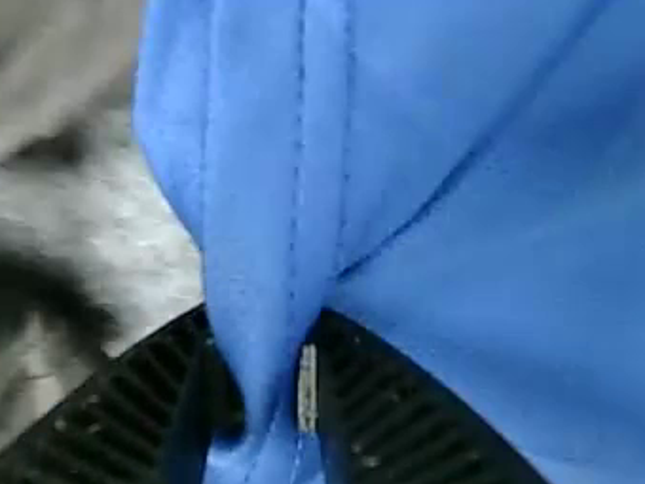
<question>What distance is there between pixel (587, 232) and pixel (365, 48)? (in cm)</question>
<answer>about 5 cm</answer>
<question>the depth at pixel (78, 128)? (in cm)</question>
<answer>about 13 cm</answer>
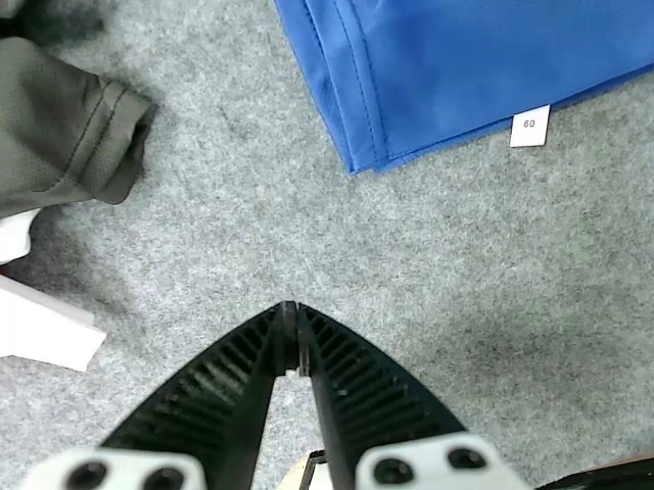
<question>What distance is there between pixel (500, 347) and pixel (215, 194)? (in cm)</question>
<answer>about 16 cm</answer>
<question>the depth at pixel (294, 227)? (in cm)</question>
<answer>about 22 cm</answer>
